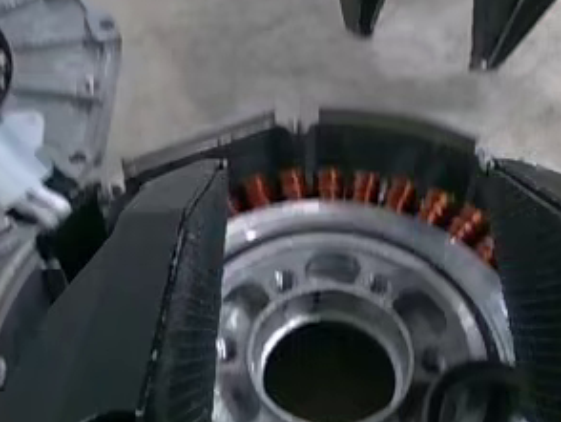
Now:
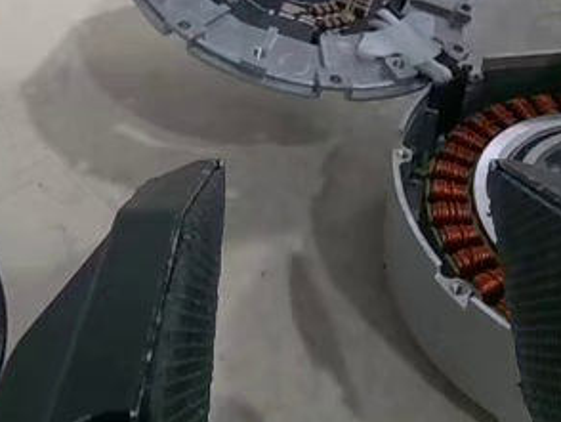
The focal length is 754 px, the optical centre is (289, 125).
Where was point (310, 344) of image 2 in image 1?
out of view
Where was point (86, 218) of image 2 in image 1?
out of view
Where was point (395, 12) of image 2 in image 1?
out of view
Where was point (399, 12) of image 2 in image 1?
out of view
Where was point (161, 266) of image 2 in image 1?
on the gripper
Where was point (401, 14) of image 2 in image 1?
out of view
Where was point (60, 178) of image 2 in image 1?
out of view
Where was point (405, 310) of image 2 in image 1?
out of view
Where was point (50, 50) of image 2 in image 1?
out of view
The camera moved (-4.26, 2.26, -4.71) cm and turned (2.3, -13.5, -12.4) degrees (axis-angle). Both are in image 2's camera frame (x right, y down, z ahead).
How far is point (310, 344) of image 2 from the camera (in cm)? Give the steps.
Match in image 1: out of view, so can't triangulate
Depth ≈ 14.6 cm
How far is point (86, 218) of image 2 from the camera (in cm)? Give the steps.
Match in image 1: out of view, so can't triangulate
Depth ≈ 16.9 cm
